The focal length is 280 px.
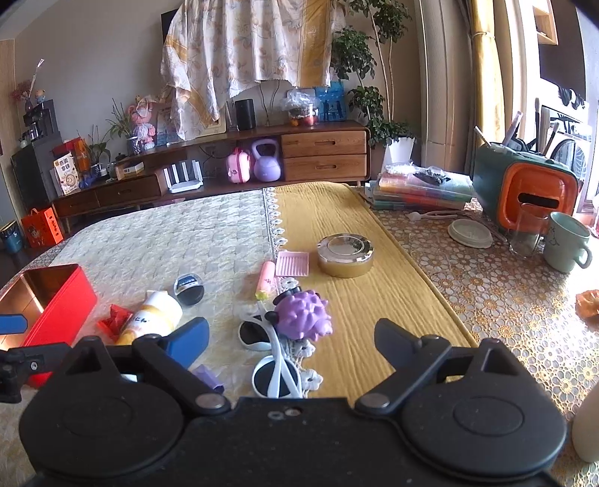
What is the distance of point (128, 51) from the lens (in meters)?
1.36

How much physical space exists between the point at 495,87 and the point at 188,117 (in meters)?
1.90

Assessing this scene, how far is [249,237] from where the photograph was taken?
1.483 ft

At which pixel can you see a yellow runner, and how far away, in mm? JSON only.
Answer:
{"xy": [337, 210], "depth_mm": 511}

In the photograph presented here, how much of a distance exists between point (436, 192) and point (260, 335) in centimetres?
39.9

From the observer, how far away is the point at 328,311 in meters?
0.30

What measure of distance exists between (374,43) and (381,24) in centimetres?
14.9

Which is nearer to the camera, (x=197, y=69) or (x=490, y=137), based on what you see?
(x=490, y=137)

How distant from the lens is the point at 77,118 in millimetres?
1614

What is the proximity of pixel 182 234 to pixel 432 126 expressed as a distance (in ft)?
5.22

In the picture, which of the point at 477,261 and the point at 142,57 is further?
the point at 142,57

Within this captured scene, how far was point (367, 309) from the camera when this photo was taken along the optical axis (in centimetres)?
29.3

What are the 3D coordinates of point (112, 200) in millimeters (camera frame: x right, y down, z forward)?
(-1314, -398, 1688)

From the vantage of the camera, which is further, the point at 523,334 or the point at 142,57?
the point at 142,57

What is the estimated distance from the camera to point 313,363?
0.24m

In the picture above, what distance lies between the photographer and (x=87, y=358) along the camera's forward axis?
0.220ft

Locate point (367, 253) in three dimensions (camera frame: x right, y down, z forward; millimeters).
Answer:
(92, -3, 344)

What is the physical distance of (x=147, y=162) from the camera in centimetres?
169.4
